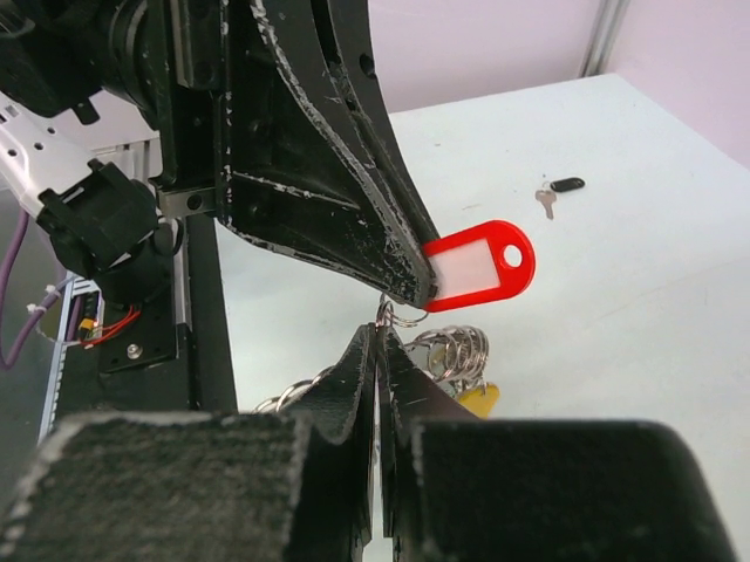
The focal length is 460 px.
<question>If y coordinates were measured upward from the bottom edge of the photo, which of the yellow key tag located at (488, 395) or the red tag located at (475, 268) would have the smaller y?
Options: the red tag | the yellow key tag</question>
<answer>the yellow key tag</answer>
<question>Consider two claims. First: the yellow key tag located at (488, 395) is farther from the lens than the red tag located at (475, 268). Second: the red tag located at (475, 268) is farther from the lens than the yellow key tag located at (488, 395). Which one is correct, the first claim or the second claim?
Options: the first claim | the second claim</question>
<answer>the first claim</answer>
